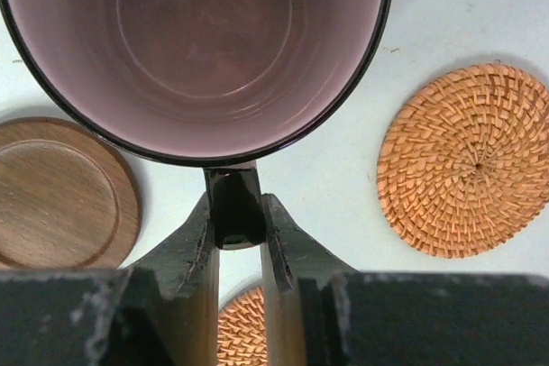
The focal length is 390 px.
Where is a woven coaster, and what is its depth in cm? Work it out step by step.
Location: (475, 149)
Edges: (398, 233), (544, 87)
Apparent size = √((544 − 398)² + (233 − 87)²) = 206 px
True size ≈ 10.6 cm
Distance from the camera = focal length × true size / apparent size = 390 × 10.6 / 206 = 20.1 cm
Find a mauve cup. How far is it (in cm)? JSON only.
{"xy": [196, 41], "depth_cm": 14.4}
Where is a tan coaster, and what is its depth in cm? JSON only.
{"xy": [42, 205], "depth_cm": 18.5}
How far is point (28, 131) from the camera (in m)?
0.176
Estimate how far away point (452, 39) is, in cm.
19.1
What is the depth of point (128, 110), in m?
0.103
